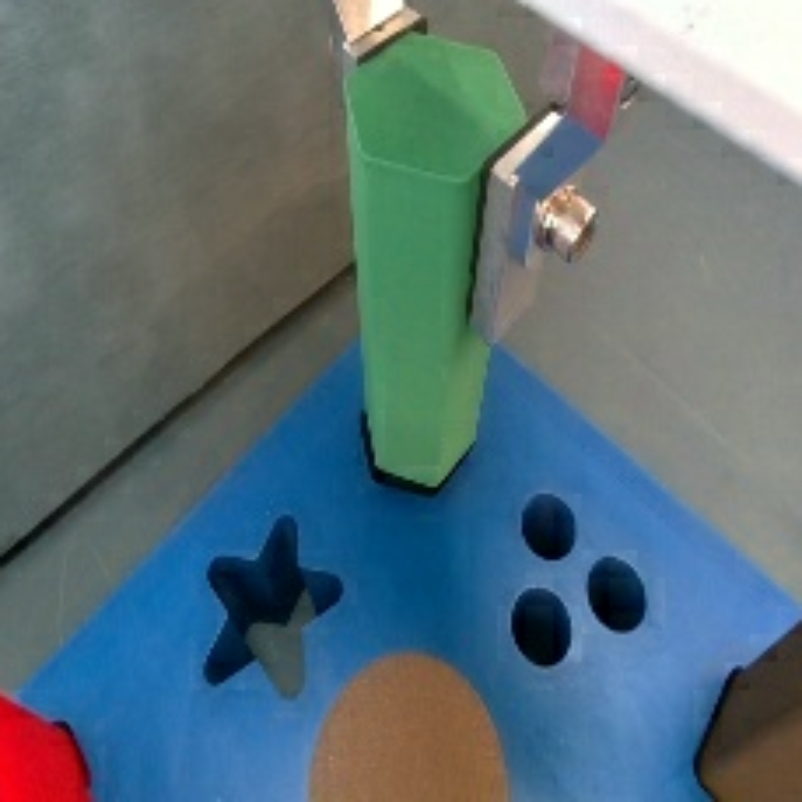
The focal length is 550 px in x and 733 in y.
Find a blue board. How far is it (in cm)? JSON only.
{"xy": [625, 716], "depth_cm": 15.8}
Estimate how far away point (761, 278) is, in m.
0.31
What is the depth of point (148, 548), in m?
0.24
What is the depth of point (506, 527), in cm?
18.8
